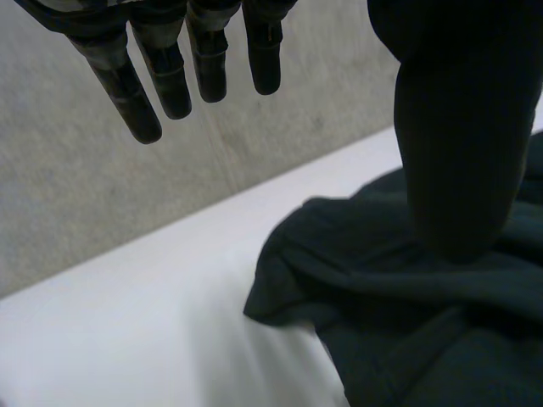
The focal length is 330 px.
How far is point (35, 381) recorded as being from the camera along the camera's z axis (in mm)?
389

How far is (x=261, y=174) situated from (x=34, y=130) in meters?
0.394

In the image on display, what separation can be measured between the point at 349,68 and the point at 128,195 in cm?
50.4

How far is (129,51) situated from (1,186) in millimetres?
298

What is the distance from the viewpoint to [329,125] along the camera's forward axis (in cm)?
70.8

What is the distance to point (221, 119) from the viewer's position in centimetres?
62.2

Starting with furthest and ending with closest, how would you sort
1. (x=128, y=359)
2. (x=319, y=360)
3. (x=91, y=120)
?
(x=91, y=120), (x=128, y=359), (x=319, y=360)

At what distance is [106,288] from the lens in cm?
51.6

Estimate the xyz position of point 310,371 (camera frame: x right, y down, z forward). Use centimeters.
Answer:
(3.3, 14.7, 29.4)

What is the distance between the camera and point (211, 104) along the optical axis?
60.7 centimetres

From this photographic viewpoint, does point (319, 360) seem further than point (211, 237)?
No

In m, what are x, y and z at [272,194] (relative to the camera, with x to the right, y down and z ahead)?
(0.001, -0.022, 0.629)

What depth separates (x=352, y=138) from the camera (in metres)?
0.737

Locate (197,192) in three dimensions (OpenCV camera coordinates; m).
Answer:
(-0.146, -0.026, 0.649)

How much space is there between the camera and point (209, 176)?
648mm

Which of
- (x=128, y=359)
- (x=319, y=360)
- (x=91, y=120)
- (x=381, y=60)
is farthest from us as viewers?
(x=381, y=60)

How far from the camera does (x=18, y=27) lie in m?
0.475

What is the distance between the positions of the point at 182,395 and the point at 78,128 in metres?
0.446

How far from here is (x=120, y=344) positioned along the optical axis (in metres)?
0.404

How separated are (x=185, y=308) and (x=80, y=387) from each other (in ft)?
0.451

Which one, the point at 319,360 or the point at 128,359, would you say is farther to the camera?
the point at 128,359

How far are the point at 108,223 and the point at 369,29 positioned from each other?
2.088 feet

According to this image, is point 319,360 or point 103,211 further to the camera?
point 103,211
